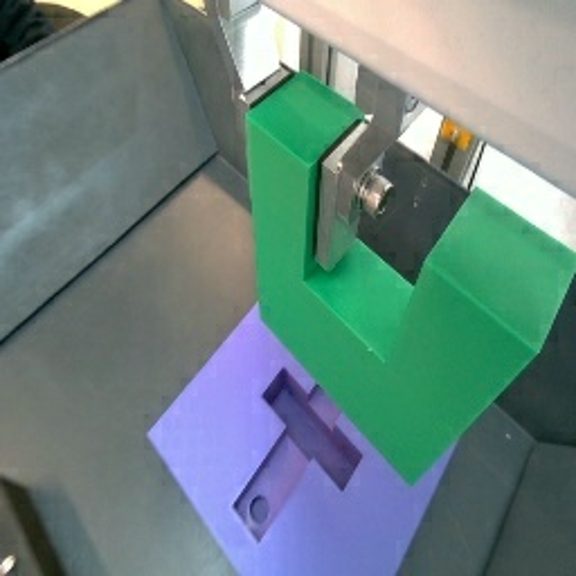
Query: Looking at this photo, what's the depth of the point at 430,327?
Result: 4.1 in
Query: What is the distance between the camera and the point at 214,318?
Result: 18.2 in
Query: depth of the point at 329,498
Result: 12.6 in
Query: Need depth of the point at 311,208 from the camera.
Result: 4.9 in
Query: Quick check: how far is the point at 430,327 from the point at 259,178?
Result: 2.9 in
Query: How far does the camera sit from the point at 466,325?
Result: 3.7 in
